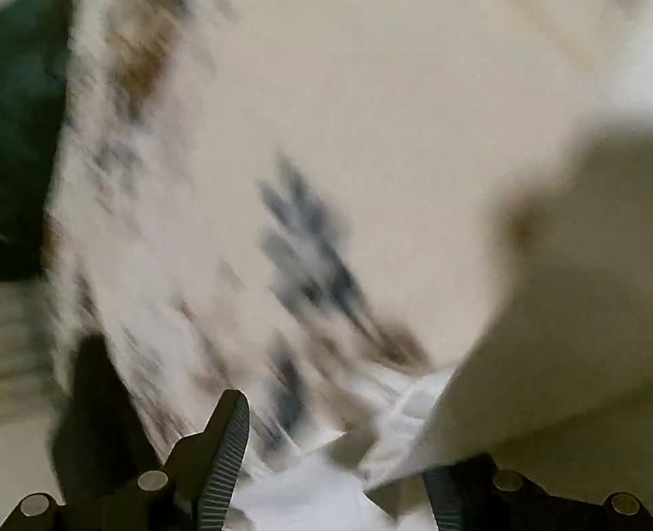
What distance is point [617, 178] from the camera at? A rough figure will do. about 3 inches
Length of the straight line joining point [44, 382] and point [617, 178]? A rough figure will do. about 69 inches
Depth to the white garment at [633, 309], please. A rough figure will do. about 3 inches
Tell me which of point [465, 527] and point [541, 44] sits nearer to the lens. point [465, 527]
What's the difference between how far point [317, 109] is and how far point [561, 482] is from the camera? A rough figure will do. about 2 inches
Where along the depth axis is point [44, 382], counting from the camera? A rough figure will do. about 51 inches
